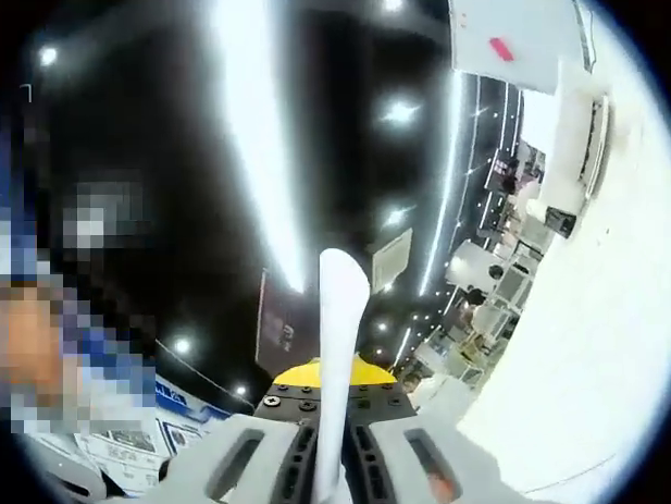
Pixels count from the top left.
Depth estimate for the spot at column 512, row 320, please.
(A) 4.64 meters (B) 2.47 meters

B

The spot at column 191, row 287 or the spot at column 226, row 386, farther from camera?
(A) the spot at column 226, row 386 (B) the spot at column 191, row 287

A

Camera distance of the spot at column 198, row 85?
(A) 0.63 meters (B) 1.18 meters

B

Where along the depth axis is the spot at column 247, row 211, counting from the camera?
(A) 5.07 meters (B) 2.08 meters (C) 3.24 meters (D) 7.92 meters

B

